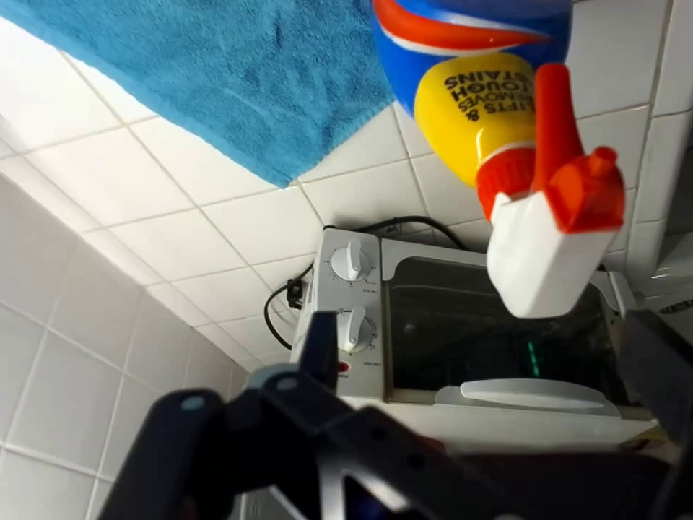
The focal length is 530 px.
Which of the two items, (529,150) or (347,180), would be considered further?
(347,180)

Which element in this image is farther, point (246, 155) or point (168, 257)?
point (168, 257)

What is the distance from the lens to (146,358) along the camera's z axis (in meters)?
0.653

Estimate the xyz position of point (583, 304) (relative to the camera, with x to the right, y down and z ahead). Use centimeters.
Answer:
(27.2, 5.1, 59.2)

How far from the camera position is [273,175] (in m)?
0.503

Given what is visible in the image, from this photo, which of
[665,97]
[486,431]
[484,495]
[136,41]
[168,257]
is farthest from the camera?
[168,257]

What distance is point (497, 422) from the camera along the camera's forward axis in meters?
0.499

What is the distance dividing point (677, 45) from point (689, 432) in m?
0.409

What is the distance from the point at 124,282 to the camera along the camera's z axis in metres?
0.643

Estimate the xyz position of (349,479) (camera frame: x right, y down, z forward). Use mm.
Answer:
(1, 39, 93)

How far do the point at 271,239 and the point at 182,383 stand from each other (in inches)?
10.00

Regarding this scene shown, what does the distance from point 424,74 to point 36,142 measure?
1.291 ft

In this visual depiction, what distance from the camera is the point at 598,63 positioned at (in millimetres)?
406

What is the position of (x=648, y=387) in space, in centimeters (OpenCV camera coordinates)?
(8.1, 3.4, 13.7)

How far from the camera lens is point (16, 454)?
1.553 ft

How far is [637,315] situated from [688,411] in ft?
0.103

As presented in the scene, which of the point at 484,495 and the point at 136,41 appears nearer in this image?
the point at 484,495

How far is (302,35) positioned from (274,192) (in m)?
0.177

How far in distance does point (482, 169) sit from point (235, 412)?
0.451ft

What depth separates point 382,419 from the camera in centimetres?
9.5

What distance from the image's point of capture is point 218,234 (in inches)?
23.04

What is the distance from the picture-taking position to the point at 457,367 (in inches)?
20.38

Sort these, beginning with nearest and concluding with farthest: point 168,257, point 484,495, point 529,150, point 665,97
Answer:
1. point 484,495
2. point 529,150
3. point 665,97
4. point 168,257
